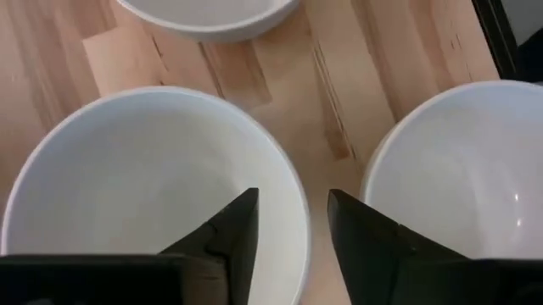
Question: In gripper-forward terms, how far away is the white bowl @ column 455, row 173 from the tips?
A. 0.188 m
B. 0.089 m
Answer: B.

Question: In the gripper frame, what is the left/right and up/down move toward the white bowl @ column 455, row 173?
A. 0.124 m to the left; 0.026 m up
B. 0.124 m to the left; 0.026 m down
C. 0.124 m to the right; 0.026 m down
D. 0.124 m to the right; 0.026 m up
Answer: C.

